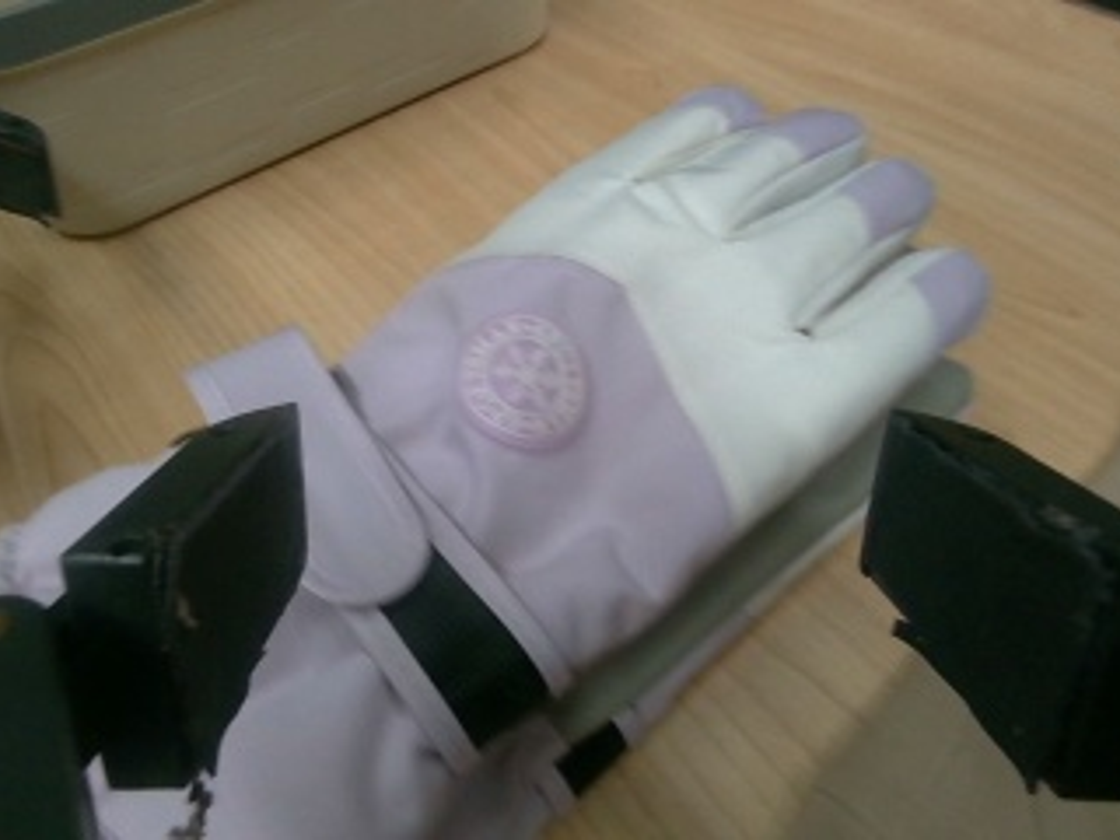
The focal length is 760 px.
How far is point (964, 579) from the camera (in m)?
0.080
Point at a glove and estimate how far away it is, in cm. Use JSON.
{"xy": [617, 379], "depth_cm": 15.7}
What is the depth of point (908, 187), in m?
0.190
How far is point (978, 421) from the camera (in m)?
0.224
